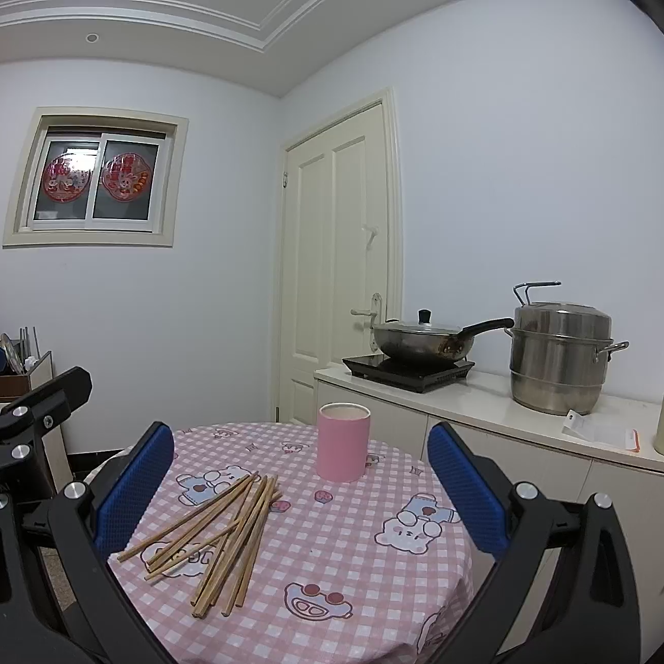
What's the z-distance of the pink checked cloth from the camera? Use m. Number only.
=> 0.252
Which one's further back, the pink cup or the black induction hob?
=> black induction hob
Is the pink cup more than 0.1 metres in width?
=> nope
